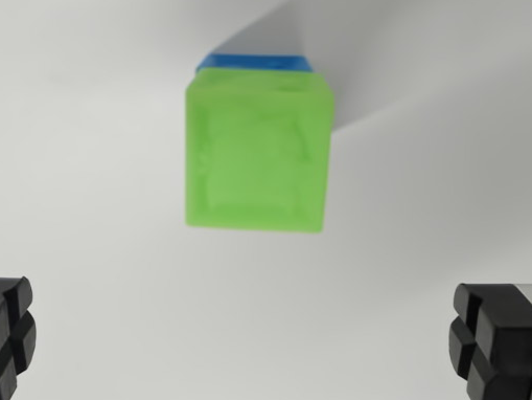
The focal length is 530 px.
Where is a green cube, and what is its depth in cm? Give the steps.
Location: (258, 127)
Edges: (186, 145), (328, 152)
Size in the image = √((328 − 186)² + (152 − 145)²) = 142 px
True size ≈ 5.3 cm
Distance from the camera = focal length × true size ÷ size in the image = 530 × 5.3 ÷ 142 = 19.8 cm
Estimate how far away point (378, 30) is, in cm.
28.6
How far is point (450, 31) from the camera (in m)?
0.28
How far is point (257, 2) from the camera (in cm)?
28.2
